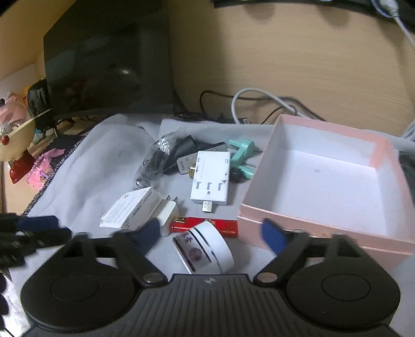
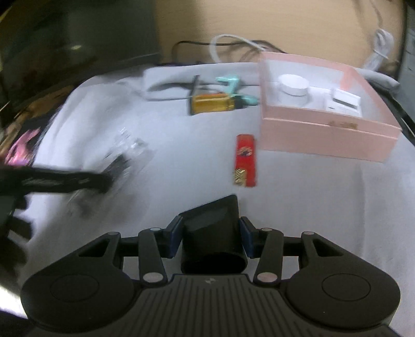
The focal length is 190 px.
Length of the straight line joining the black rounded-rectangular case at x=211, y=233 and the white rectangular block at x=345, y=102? 30.3cm
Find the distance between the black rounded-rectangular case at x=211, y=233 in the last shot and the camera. 12.1cm
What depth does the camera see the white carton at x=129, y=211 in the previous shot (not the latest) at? 20.4cm
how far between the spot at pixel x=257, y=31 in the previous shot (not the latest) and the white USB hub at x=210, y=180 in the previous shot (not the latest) 32.2cm
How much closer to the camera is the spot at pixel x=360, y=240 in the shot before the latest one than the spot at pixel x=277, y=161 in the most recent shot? 10.1cm
